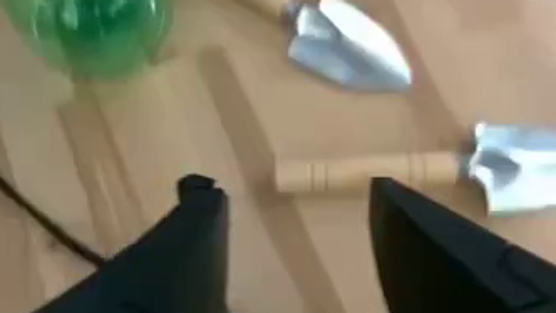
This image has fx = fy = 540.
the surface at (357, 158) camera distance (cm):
29.3
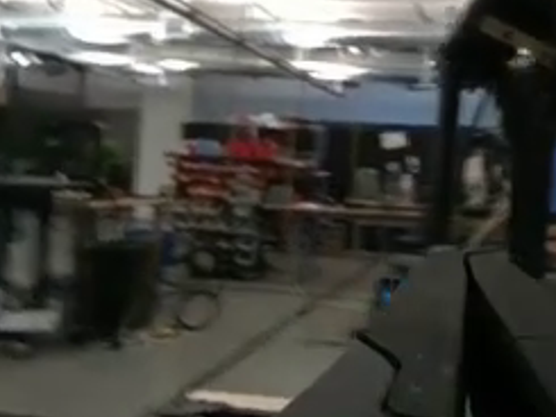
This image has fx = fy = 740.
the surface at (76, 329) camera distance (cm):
353.2
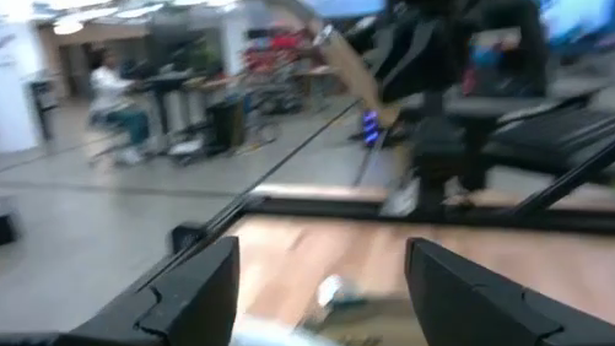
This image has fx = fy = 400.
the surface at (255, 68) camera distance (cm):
542.1
